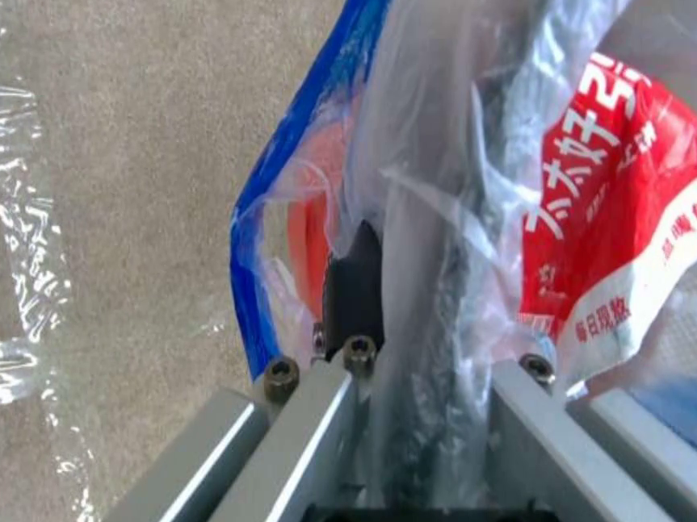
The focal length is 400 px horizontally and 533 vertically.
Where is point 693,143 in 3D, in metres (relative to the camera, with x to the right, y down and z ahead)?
(0.113, -0.029, 0.129)

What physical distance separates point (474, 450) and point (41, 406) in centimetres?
43.1

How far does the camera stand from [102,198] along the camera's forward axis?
1.234 ft

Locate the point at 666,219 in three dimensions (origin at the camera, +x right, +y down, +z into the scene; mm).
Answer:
(106, -10, 132)

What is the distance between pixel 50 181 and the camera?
358 mm

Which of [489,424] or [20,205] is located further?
[20,205]

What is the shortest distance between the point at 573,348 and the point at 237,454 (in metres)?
0.128

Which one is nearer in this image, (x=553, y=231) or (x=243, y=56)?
(x=553, y=231)

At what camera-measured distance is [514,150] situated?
78 mm

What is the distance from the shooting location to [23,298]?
0.356 metres

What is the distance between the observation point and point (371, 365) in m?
0.097

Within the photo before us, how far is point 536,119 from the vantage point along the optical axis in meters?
0.078

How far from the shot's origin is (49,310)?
1.196ft

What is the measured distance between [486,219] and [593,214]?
0.088 meters

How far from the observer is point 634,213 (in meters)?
0.131

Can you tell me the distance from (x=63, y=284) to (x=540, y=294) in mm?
408

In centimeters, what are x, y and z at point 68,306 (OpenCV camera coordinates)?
(-26.9, 3.3, 37.0)

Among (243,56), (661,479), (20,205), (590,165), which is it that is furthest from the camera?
(243,56)

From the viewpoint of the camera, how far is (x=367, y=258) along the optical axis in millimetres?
116

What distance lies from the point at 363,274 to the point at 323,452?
0.149 feet

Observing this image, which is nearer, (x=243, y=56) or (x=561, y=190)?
(x=561, y=190)

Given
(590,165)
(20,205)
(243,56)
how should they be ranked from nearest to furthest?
1. (590,165)
2. (20,205)
3. (243,56)

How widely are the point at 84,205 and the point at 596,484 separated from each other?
43.0 cm
